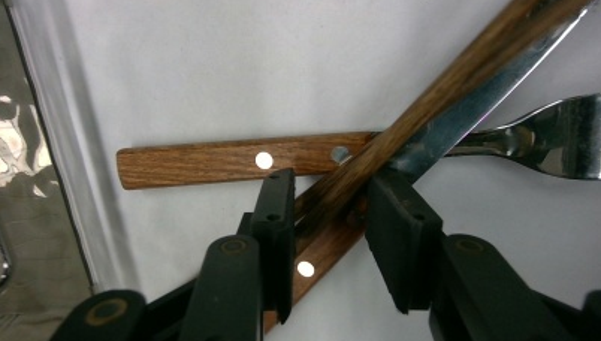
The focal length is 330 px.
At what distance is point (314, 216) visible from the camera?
94 millimetres

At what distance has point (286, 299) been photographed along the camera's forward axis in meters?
0.07

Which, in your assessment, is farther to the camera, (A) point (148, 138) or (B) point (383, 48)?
(A) point (148, 138)

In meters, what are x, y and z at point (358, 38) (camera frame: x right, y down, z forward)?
(0.019, -0.045, 0.109)

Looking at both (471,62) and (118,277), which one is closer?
(471,62)

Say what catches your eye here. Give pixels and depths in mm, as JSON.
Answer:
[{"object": "wooden stick", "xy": [438, 85], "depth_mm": 98}, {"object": "riveted wooden handle", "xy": [235, 159], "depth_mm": 118}, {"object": "wooden-handled knife", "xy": [468, 115], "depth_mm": 97}]

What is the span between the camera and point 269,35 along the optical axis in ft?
0.38

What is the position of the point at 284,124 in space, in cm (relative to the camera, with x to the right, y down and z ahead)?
(-0.6, -1.7, 12.0)

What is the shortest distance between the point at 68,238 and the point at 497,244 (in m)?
0.17

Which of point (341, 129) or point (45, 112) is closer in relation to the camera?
point (341, 129)

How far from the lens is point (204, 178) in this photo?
0.12m

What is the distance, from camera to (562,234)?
0.11 meters

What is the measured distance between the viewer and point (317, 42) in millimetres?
112

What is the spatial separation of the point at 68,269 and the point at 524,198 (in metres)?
0.18

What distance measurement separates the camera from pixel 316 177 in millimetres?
119

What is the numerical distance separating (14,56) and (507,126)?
0.18 m

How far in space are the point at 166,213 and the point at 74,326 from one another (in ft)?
0.29

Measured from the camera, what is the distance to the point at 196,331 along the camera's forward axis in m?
0.05
